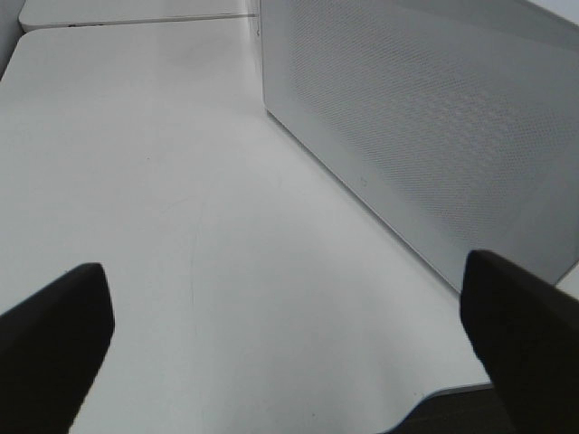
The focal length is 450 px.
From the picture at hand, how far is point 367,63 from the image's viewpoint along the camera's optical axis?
35.4 cm

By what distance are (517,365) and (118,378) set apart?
1.057 feet

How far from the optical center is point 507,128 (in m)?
0.273

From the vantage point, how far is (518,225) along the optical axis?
0.977 ft

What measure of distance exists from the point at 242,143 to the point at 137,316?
0.224m

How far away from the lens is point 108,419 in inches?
12.88

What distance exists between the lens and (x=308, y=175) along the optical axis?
48.0cm

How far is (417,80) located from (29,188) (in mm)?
400

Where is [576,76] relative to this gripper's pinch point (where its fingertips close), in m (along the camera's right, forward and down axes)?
(0.145, 0.105, -0.092)

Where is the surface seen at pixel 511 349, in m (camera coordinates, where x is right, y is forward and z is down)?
(0.050, 0.102, 0.034)

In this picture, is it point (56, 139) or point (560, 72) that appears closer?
point (560, 72)

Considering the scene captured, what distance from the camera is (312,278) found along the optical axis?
1.314 feet

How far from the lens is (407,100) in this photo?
33.5cm

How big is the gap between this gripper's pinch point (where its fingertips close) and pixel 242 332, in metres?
0.262

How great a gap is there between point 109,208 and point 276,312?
0.206m

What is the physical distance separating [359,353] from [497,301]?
0.885 ft

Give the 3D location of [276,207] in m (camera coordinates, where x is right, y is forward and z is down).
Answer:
(-0.012, 0.452, 0.010)

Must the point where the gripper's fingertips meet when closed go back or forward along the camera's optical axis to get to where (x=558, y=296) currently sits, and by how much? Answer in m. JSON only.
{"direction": "back", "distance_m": 0.027}

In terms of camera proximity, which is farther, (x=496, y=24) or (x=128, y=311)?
(x=128, y=311)

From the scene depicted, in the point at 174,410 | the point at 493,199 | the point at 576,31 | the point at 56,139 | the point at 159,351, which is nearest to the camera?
the point at 576,31

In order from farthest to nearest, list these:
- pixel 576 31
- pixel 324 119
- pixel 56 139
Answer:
1. pixel 56 139
2. pixel 324 119
3. pixel 576 31

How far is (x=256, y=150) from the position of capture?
50.6 cm

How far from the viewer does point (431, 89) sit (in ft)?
1.020

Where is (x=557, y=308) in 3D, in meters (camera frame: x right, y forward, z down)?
(0.053, 0.088, 0.022)

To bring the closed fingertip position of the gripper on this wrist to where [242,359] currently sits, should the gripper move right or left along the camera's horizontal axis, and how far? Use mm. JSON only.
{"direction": "left", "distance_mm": 36}

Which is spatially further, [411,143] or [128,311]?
[128,311]

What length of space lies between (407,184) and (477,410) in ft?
0.593
